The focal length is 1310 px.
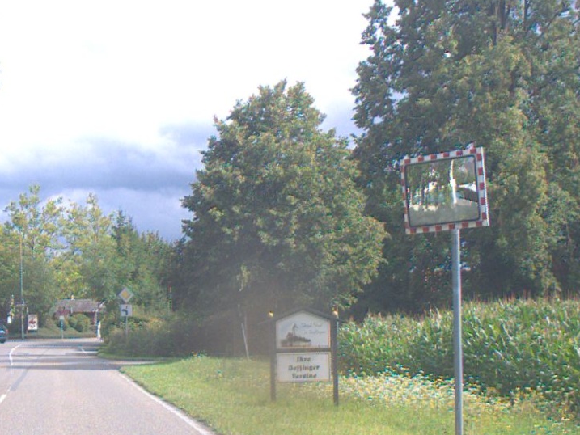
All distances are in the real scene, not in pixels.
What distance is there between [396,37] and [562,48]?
345 inches

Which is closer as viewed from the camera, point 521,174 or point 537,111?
point 521,174

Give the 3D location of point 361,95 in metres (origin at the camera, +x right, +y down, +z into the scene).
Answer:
(3.35, -5.49, 63.25)

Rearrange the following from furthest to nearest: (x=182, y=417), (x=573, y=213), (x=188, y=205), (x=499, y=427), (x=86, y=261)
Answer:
(x=86, y=261) → (x=573, y=213) → (x=188, y=205) → (x=182, y=417) → (x=499, y=427)

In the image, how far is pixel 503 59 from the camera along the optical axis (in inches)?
2245

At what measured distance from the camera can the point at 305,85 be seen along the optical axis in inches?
2051

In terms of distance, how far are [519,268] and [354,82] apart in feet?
37.4

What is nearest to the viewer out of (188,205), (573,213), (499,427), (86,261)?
(499,427)

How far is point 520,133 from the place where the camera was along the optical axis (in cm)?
5454

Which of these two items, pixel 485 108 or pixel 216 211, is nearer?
pixel 216 211

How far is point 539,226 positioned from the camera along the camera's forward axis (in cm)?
5449

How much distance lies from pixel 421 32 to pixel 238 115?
50.3 feet

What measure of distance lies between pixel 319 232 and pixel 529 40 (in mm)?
16010

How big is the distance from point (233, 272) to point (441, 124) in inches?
679

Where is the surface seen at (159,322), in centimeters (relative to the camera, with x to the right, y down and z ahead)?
(-735, 563, 7377)

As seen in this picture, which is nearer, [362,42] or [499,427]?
[499,427]

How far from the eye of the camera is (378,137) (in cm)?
6047

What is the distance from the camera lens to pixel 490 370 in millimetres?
26596

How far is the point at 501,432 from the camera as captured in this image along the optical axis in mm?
16316

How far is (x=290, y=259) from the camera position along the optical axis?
159 ft

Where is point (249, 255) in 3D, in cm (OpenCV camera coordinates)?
(-150, 132, 4884)

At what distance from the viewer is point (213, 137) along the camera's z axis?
168 ft

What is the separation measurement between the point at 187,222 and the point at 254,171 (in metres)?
3.09
